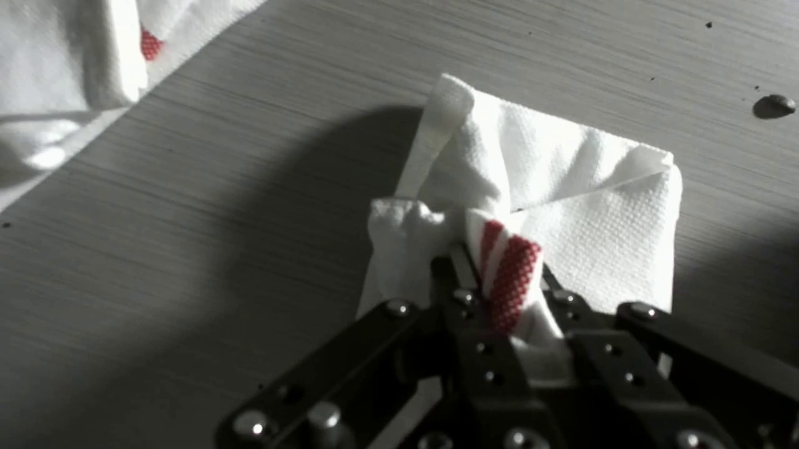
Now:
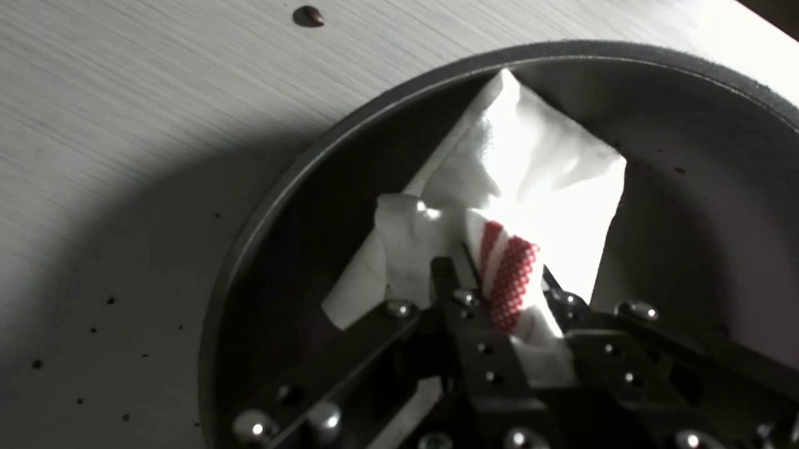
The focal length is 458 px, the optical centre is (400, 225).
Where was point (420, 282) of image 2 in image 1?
moved
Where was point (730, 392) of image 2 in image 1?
on the gripper
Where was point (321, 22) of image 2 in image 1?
[791, 109]
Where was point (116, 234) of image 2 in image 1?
hidden
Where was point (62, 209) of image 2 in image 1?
hidden
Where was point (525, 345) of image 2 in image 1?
on the gripper
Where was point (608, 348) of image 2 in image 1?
on the gripper
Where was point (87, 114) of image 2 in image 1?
hidden
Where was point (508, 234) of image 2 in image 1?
moved
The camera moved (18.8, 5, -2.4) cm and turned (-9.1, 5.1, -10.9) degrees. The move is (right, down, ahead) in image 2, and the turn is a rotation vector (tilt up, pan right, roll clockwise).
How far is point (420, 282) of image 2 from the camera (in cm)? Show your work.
In image 1: it moved, so can't triangulate
Depth: about 16.3 cm
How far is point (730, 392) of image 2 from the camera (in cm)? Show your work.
In image 1: it moves with the camera, so can't triangulate
Depth: about 10.1 cm
